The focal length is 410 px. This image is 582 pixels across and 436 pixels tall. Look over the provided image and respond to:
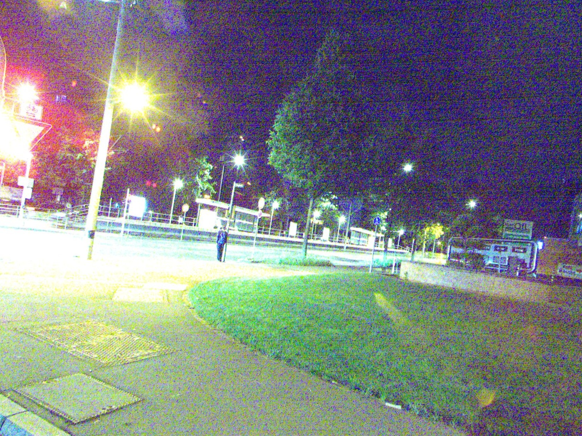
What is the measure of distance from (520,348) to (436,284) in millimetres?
2957

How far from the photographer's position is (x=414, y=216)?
3646cm

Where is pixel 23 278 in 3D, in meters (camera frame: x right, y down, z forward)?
(-5.71, 1.24, 8.76)

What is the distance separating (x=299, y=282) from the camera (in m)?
9.03

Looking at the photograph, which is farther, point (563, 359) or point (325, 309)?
point (325, 309)

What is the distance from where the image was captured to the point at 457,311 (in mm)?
6219

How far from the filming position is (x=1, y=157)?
8668 millimetres

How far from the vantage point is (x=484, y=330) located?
18.2 feet

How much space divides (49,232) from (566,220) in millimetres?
61132

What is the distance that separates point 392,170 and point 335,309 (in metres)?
29.4

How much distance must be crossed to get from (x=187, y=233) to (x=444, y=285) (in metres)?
38.4

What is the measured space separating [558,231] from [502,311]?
2381 inches

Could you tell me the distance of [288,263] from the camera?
2224 centimetres

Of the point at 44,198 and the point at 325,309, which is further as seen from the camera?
the point at 44,198

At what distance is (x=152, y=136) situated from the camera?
2941 inches

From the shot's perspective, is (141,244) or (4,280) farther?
(141,244)

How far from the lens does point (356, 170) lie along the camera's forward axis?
2373 centimetres

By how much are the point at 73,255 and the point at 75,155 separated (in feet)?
114

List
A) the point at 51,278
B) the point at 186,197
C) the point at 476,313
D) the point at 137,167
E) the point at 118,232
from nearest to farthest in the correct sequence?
the point at 476,313 → the point at 51,278 → the point at 118,232 → the point at 186,197 → the point at 137,167

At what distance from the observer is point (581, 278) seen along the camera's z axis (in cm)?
5386

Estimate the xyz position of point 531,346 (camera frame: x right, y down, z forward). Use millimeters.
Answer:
(3030, 1563, 5041)

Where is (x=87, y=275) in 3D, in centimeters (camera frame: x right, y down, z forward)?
(-485, 133, 978)

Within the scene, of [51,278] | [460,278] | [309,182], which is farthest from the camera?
[309,182]
